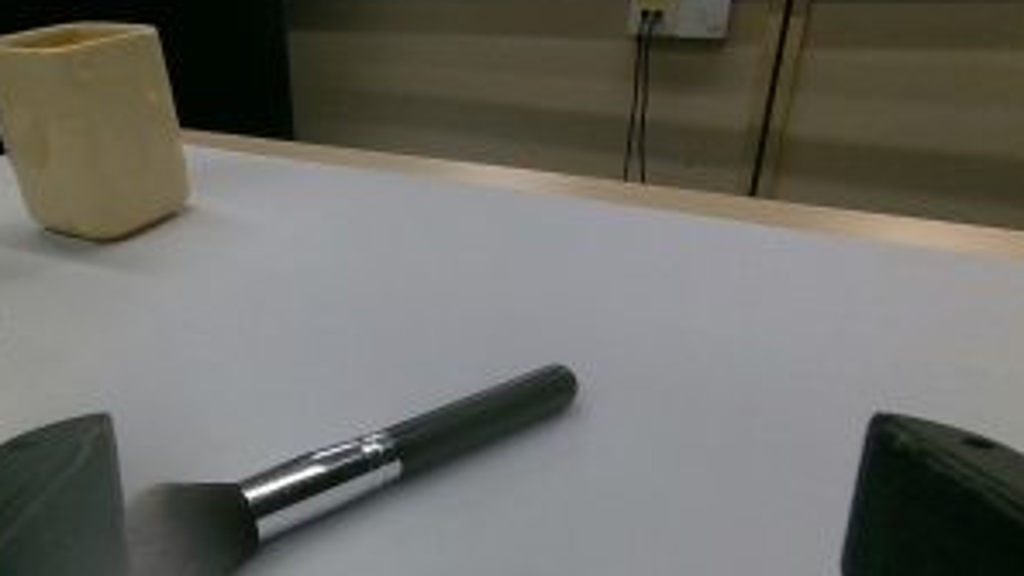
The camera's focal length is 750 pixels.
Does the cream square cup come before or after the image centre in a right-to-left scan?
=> After.
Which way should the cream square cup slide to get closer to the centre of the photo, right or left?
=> Right.
